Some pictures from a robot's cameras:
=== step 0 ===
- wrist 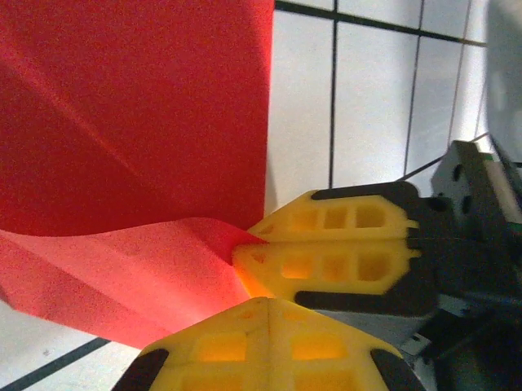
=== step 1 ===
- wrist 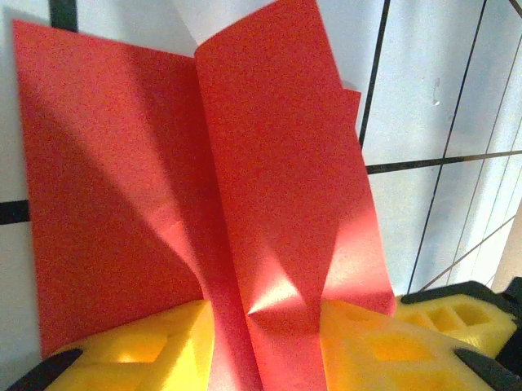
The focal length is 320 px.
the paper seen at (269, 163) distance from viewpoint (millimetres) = 76
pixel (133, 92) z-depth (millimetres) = 63
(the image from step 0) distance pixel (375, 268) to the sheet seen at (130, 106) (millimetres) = 88
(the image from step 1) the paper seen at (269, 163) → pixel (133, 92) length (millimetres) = 33
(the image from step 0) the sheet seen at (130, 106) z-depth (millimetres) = 90
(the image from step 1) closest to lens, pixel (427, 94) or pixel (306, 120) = pixel (306, 120)
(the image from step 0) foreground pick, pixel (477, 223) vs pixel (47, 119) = pixel (47, 119)
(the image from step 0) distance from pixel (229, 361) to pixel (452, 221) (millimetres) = 87
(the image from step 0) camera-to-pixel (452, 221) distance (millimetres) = 106
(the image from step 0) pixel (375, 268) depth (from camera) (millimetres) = 103
